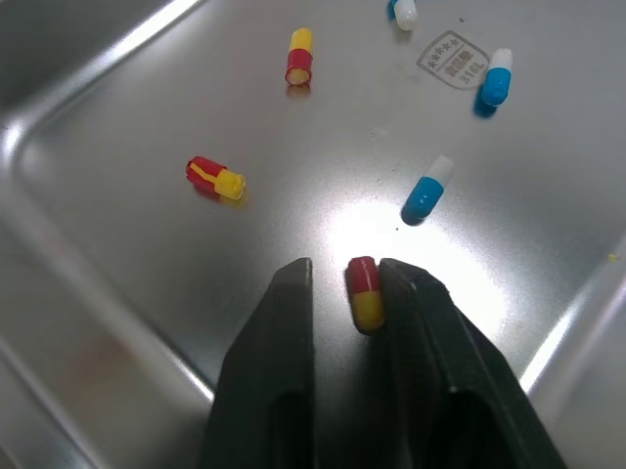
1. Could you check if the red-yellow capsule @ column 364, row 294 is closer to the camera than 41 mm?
No
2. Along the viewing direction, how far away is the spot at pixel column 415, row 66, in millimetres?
Approximately 134 mm
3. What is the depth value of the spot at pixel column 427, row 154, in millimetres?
Approximately 122 mm
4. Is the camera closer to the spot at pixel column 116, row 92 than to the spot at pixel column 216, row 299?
No
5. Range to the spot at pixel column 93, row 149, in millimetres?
Approximately 126 mm
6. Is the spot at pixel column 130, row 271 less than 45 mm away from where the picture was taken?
No
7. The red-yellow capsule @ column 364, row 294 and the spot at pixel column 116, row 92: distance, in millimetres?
Approximately 112 mm
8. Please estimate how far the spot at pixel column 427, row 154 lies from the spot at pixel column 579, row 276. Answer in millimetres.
Approximately 55 mm
